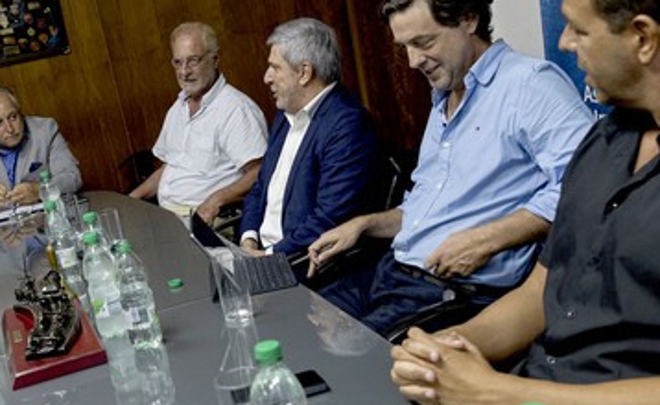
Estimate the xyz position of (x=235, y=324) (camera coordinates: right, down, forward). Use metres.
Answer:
(-0.22, 0.28, 1.79)

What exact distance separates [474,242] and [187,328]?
2.61 feet

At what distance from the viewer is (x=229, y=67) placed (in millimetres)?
5416

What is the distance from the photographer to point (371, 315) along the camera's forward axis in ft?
7.59

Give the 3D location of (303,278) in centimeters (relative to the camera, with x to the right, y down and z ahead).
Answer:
(-9, 25, 261)

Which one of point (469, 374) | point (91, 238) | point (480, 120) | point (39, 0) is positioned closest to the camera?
point (469, 374)

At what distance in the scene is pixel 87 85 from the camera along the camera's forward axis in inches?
203

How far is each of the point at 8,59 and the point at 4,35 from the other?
0.15 metres

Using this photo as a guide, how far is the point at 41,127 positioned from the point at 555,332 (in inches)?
126

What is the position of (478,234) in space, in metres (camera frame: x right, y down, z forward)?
(0.38, 0.09, 2.15)

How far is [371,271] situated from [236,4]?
3273 mm

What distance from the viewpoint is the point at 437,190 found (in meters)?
2.37

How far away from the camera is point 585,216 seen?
1.51 m

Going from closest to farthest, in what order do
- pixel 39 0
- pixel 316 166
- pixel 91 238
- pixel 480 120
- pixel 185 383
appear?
pixel 185 383 < pixel 91 238 < pixel 480 120 < pixel 316 166 < pixel 39 0

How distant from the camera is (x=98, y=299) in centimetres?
180

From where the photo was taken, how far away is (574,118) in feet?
7.06

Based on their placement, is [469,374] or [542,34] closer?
[469,374]

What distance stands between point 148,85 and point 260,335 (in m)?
3.90

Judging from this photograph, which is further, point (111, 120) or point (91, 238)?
point (111, 120)

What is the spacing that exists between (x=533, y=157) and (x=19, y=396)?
144 cm

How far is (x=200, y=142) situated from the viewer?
390 cm

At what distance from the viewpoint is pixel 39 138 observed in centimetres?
395

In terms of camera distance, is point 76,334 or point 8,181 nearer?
point 76,334
